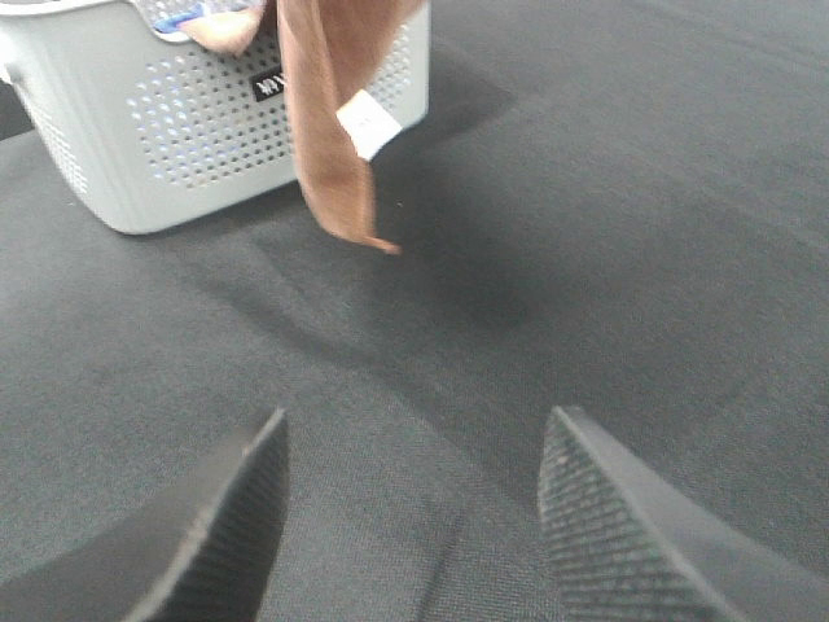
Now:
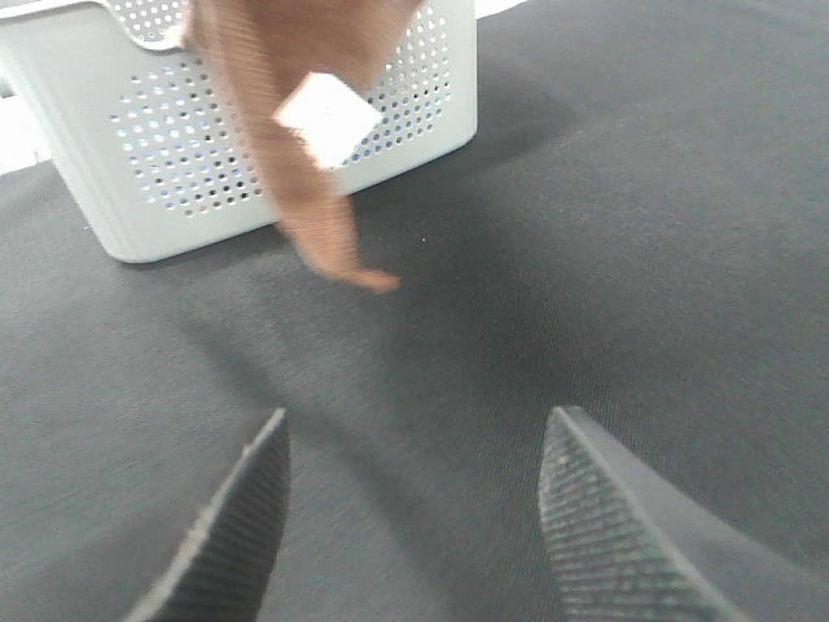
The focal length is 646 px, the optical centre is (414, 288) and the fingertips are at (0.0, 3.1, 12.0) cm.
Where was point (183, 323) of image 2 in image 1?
[199, 283]
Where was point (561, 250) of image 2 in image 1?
[515, 210]
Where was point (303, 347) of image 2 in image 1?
[317, 296]
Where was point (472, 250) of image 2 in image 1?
[442, 212]
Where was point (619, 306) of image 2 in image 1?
[566, 249]
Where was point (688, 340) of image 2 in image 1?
[620, 271]
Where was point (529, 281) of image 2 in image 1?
[494, 236]
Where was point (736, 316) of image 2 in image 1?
[653, 253]
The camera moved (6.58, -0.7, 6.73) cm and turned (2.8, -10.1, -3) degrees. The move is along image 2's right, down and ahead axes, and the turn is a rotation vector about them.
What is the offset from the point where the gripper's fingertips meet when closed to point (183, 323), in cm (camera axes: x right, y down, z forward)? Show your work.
Same point in image 1: (199, 283)
Lens distortion: small
With the camera's turn undone = (199, 283) rotated by (-2.8, 10.1, 3) degrees = (319, 306)
Parallax in x = 319 - 183 = 136 px
Pixels from centre = 319 - 414 = -95 px
Depth = (focal length × move right - pixels from centre × move ahead) / parallax = (646 × 6.58 - (-95) × 6.73) / 136 = (4250.68 - (-639.35)) / 136 = 4890.03 / 136 = 36.0 cm
Right of the camera = (x - centre x) × depth / focal length = (183 - 414) × 36.0 / 646 = -12.9 cm
Down from the camera = (y - centre y) × depth / focal length = (323 - 288) × 36.0 / 646 = 2.0 cm
Offset = (right, down, depth) - fingertips = (-12.9, 2.0, 36.0) - (0.0, 3.1, 12.0) = (-12.9, -1.1, 24.0) cm
Between the fingers? no
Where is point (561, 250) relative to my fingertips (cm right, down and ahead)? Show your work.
Same point in image 1: (515, 210)
Lens distortion: small
With the camera's turn undone = (515, 210) rotated by (-2.8, 10.1, 3) degrees = (639, 248)
Parallax in x = 639 - 561 = 78 px
Pixels from centre = 639 - 414 = 225 px
Depth = (focal length × move right - pixels from centre × move ahead) / parallax = (646 × 6.58 - 225 × 6.73) / 78 = (4250.68 - 1514.25) / 78 = 2736.43 / 78 = 35.1 cm
Right of the camera = (x - centre x) × depth / focal length = (561 - 414) × 35.1 / 646 = 8.0 cm
Down from the camera = (y - centre y) × depth / focal length = (250 - 288) × 35.1 / 646 = -2.1 cm
Offset = (right, down, depth) - fingertips = (8.0, -2.1, 35.1) - (0.0, 3.1, 12.0) = (8.0, -5.2, 23.1) cm
Between the fingers? no
